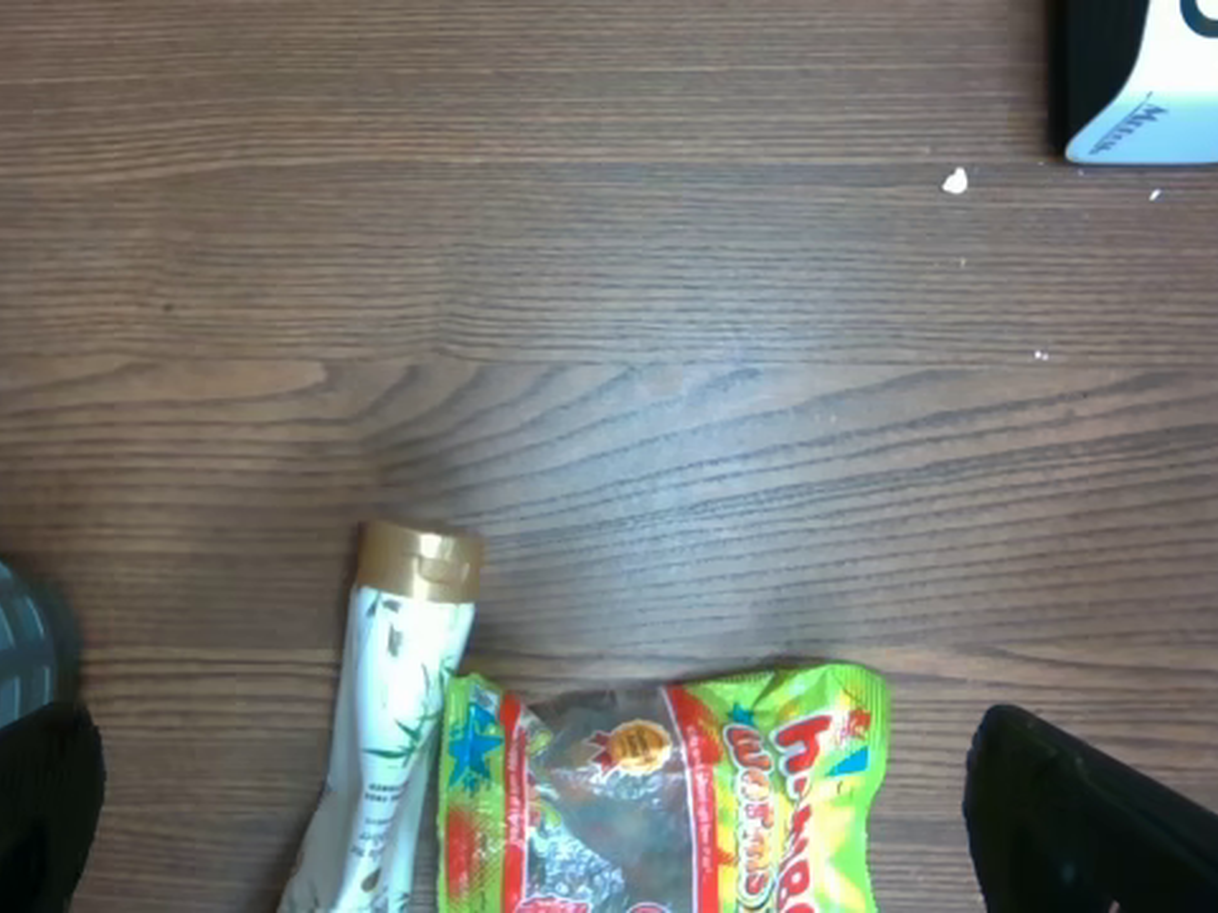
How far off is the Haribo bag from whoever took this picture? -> 30.6 cm.
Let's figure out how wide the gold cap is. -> 2.7 cm.
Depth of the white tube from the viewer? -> 29.9 cm.
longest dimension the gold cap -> 4.4 cm.
